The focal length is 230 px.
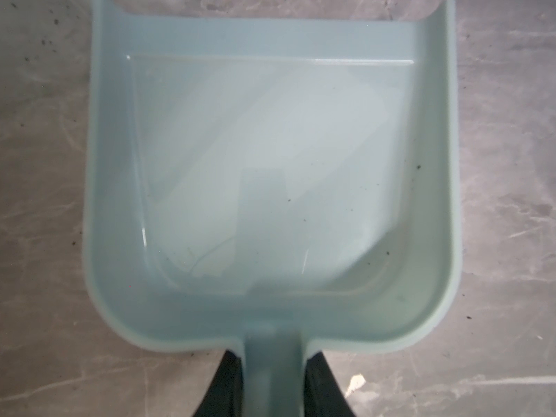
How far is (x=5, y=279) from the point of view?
0.339 feet

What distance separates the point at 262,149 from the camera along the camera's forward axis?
96mm

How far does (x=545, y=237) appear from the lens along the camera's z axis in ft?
0.42

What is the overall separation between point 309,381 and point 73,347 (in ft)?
0.36

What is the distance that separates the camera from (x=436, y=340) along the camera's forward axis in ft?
0.41

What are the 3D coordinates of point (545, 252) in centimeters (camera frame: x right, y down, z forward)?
(14.3, 2.2, 12.9)

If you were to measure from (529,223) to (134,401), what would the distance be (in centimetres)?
21.8

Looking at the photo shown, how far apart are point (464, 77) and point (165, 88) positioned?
5.59 inches

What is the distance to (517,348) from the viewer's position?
0.431 ft

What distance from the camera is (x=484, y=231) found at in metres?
0.12

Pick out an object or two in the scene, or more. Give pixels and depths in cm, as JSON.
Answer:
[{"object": "empty pale blue dustpan", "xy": [273, 162], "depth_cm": 9.6}]

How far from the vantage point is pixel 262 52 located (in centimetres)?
9.7

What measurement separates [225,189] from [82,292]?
0.269ft

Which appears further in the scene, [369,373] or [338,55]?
[369,373]

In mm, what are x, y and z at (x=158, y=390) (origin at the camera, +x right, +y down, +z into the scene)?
(-58, 83, 114)

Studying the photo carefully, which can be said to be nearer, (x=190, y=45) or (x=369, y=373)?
(x=190, y=45)

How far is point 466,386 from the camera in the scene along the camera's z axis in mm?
130
